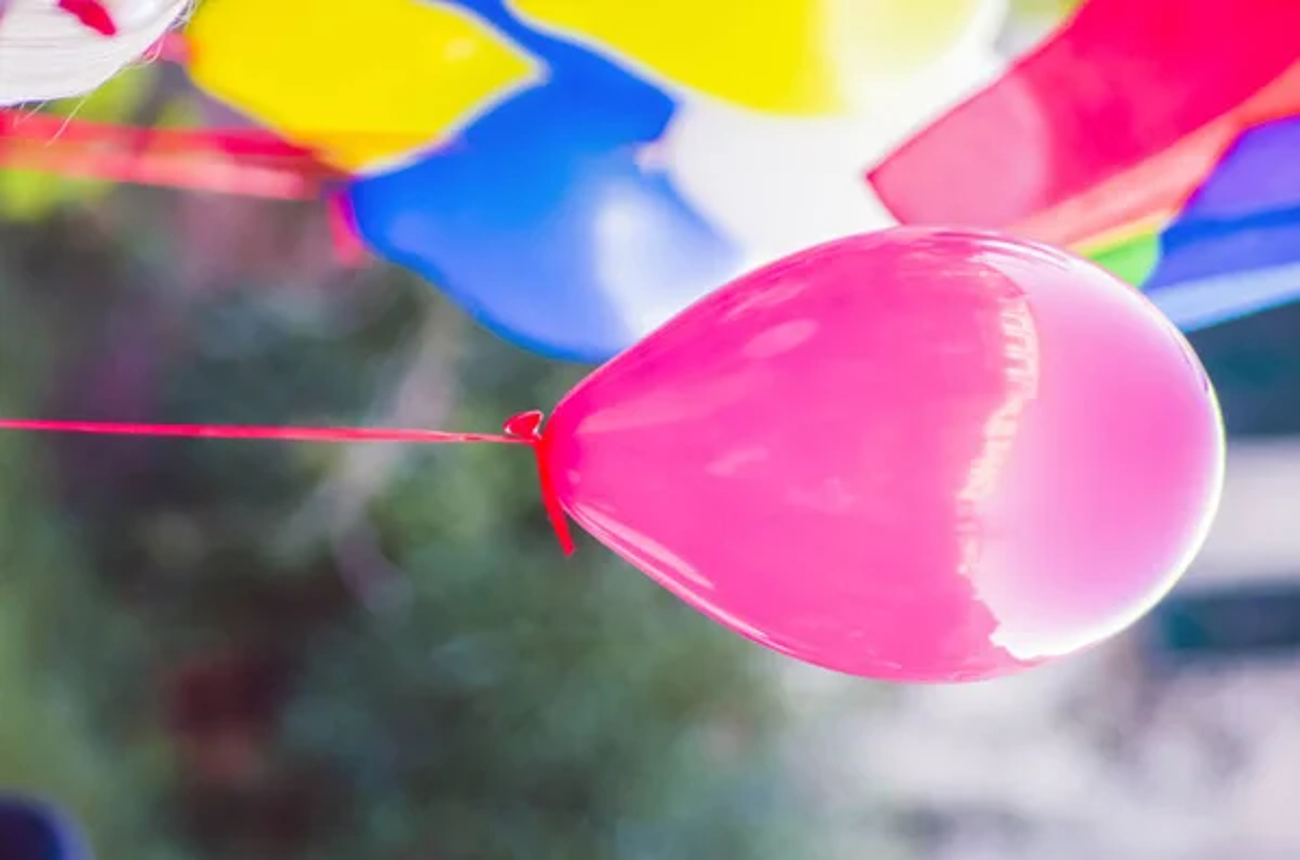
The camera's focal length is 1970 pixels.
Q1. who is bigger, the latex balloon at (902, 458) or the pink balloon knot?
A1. Larger one: the latex balloon.

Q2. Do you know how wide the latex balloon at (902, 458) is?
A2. Roughly 205 mm.

